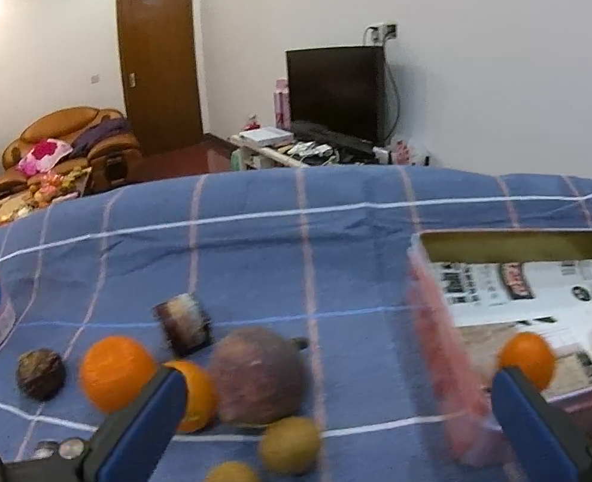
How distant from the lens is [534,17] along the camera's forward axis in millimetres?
832

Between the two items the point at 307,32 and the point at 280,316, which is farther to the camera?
the point at 307,32

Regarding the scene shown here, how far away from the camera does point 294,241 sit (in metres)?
0.284

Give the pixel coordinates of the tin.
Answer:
(576, 398)

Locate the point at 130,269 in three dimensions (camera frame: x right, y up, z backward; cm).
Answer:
(-14.2, -2.2, -29.0)

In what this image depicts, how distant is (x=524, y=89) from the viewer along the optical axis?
0.974m

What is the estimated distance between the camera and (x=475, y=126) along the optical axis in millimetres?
1206

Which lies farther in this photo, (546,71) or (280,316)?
(546,71)

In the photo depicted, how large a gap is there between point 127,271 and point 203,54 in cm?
431.1

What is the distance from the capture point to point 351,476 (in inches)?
5.56

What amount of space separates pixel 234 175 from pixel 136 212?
95 millimetres

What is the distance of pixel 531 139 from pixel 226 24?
305.8 cm

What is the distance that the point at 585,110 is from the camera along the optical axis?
0.796m

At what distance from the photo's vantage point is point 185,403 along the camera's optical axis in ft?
0.339

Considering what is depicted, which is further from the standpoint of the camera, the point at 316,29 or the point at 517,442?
the point at 316,29

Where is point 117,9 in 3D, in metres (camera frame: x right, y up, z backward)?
(-2.062, 2.584, -3.153)

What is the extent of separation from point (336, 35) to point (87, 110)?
110.02 inches

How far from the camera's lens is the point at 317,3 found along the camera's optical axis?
1.811 meters
